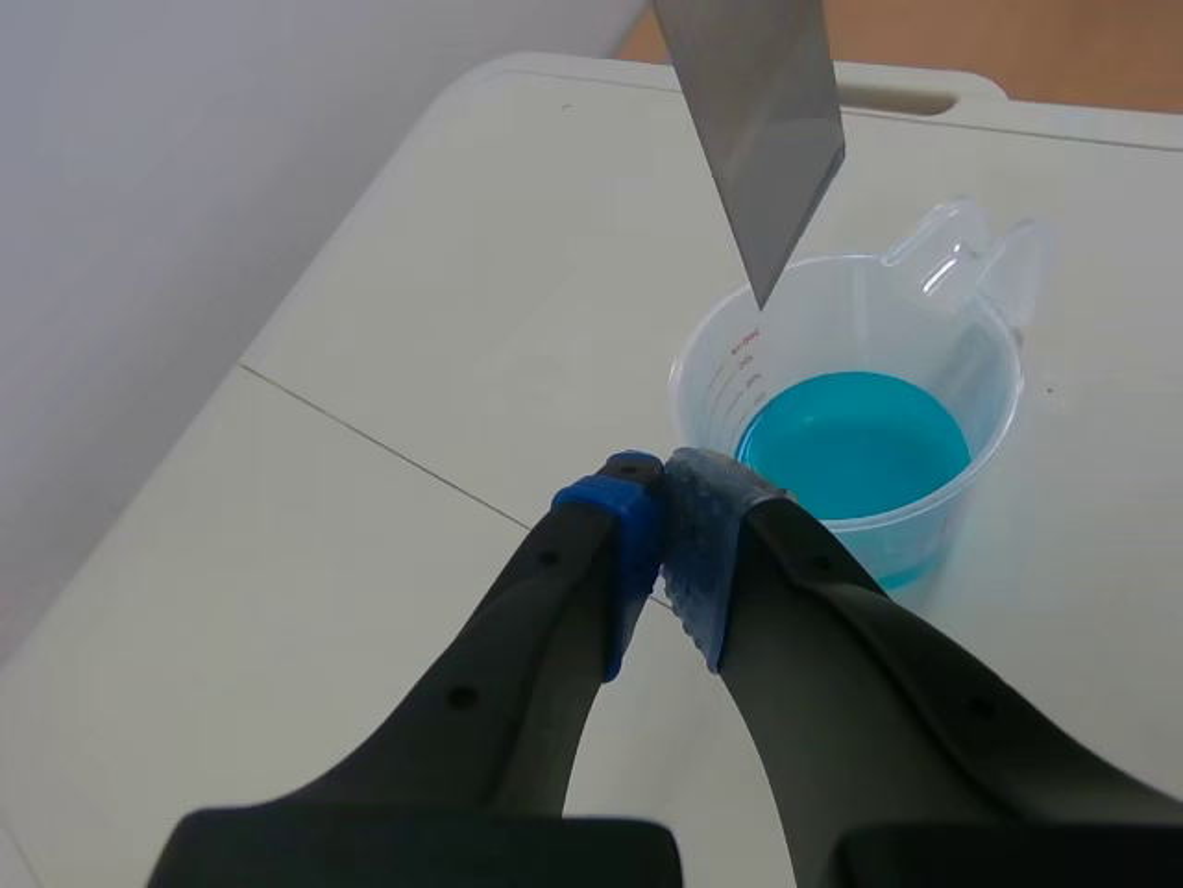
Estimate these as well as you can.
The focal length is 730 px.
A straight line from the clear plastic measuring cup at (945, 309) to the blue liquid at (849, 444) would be 6.1 centimetres long.
